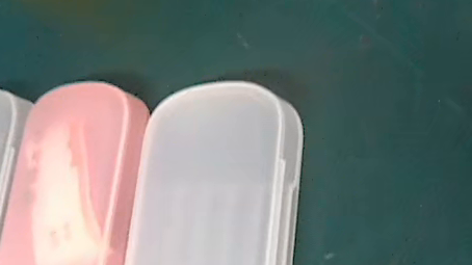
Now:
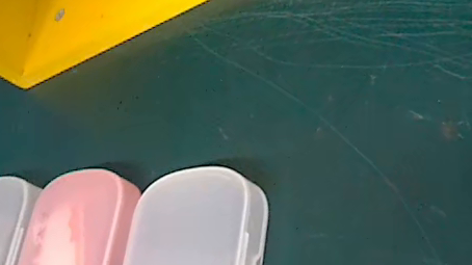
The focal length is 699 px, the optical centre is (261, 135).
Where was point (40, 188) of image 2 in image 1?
[30, 103]
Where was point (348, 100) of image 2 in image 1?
[398, 2]
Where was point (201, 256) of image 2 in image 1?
[229, 185]
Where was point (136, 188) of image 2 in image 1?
[145, 105]
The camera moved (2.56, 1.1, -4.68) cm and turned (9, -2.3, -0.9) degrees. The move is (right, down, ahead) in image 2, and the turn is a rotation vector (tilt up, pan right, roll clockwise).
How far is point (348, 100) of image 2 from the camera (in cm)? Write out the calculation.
In image 1: (398, 2)
Lens distortion: small, but non-square pixels can throw off triangulation
Estimated depth ≈ 33.1 cm
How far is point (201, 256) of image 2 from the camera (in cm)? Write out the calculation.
In image 1: (229, 185)
Lens distortion: small, but non-square pixels can throw off triangulation
Estimated depth ≈ 32.7 cm
